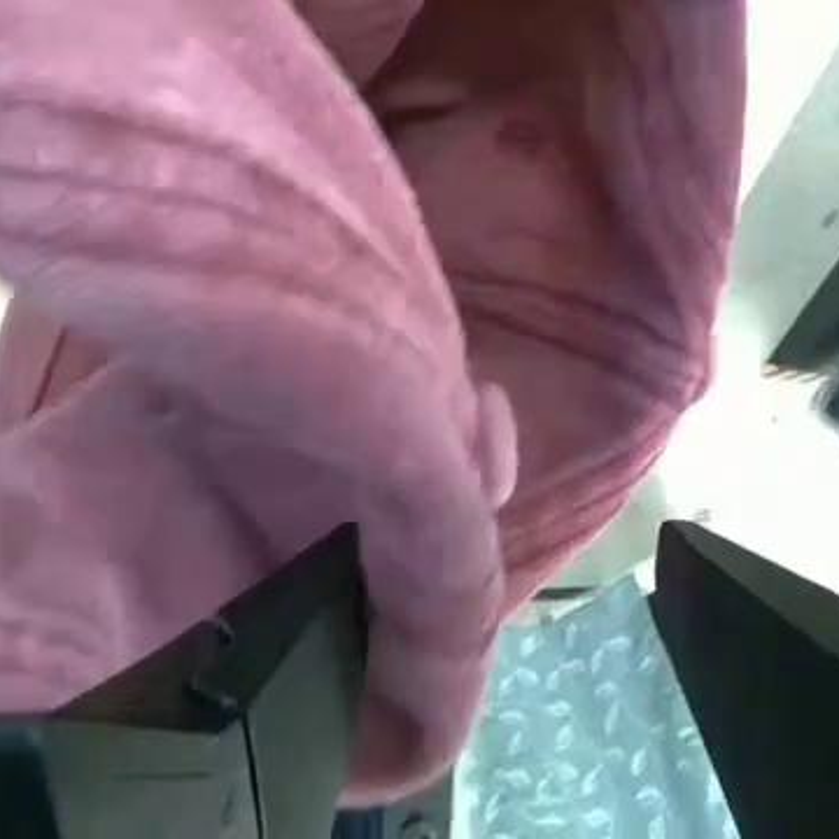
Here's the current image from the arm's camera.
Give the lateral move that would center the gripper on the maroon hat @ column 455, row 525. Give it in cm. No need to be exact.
Left 1 cm.

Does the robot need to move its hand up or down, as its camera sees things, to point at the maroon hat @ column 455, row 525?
Up.

